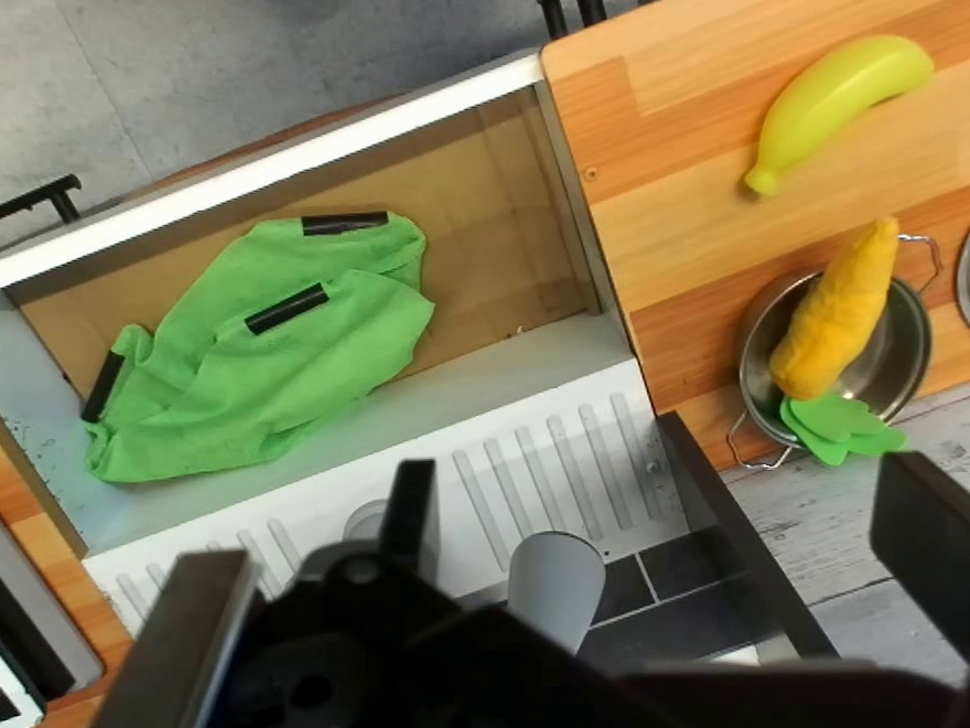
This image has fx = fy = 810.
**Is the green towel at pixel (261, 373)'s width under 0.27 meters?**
Yes.

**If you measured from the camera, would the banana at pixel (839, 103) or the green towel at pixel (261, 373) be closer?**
The banana.

